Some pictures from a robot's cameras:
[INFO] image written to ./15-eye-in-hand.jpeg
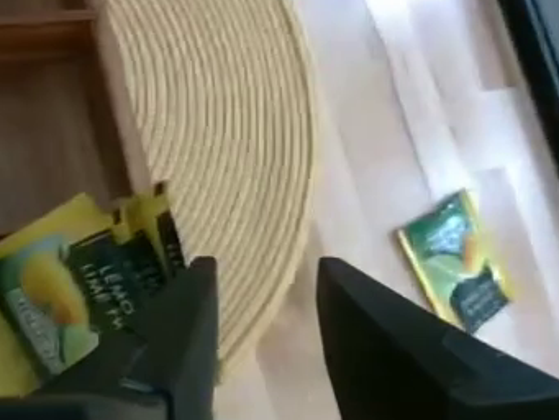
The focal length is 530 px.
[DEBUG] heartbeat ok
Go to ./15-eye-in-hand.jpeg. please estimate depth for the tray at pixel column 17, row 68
0.220 metres.

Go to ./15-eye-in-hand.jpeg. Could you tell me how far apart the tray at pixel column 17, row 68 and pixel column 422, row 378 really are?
0.217 metres.

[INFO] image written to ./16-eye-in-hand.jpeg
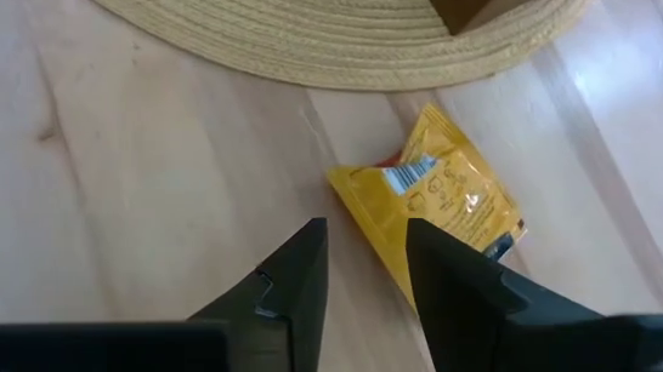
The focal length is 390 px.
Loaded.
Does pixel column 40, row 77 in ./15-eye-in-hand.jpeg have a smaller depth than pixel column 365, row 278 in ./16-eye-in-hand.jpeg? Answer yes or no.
No.

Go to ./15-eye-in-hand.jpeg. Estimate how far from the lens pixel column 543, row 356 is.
0.362 metres.

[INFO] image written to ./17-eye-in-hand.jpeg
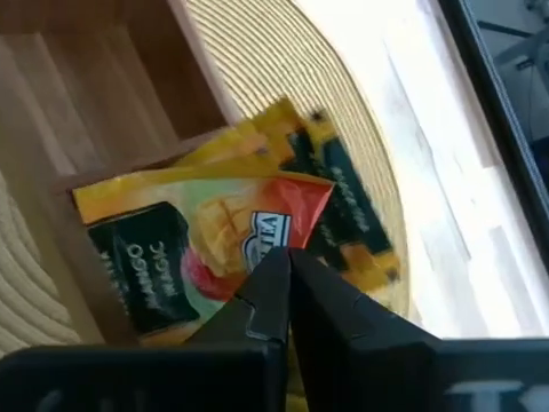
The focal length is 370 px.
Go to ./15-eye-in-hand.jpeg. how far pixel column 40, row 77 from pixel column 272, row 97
0.123 metres.

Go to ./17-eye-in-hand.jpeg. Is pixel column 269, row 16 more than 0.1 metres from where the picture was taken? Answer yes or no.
Yes.

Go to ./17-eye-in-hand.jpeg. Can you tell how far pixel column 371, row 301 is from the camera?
0.074 metres.

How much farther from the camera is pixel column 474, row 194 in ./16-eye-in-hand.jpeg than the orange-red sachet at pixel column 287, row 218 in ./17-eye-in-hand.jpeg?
0.041 metres.

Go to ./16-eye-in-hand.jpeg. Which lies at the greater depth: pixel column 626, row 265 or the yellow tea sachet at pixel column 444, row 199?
Pixel column 626, row 265.

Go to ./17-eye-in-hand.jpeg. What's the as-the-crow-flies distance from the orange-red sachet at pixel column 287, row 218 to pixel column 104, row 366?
0.082 metres.

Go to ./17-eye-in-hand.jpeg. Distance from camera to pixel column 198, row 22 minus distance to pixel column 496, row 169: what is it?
-0.171 metres.

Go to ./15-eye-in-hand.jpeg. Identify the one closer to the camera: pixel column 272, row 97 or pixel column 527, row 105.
Pixel column 272, row 97.

